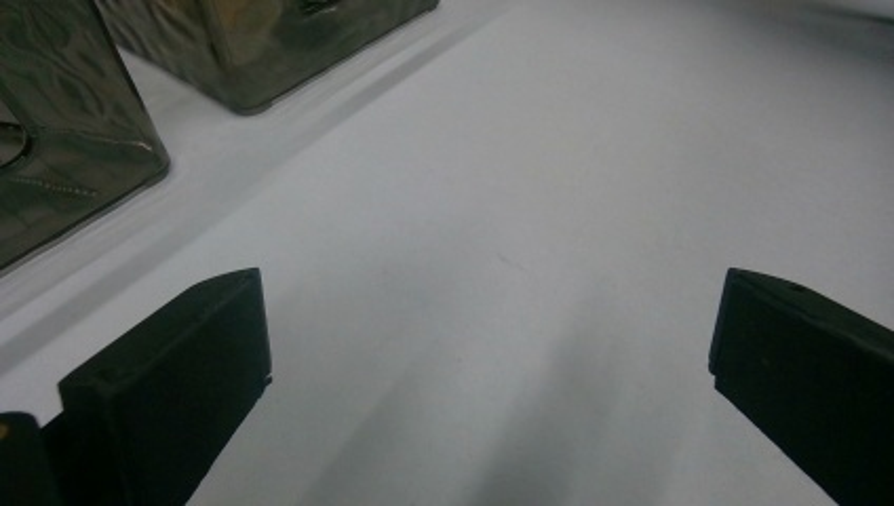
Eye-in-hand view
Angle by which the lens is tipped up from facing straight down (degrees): 38
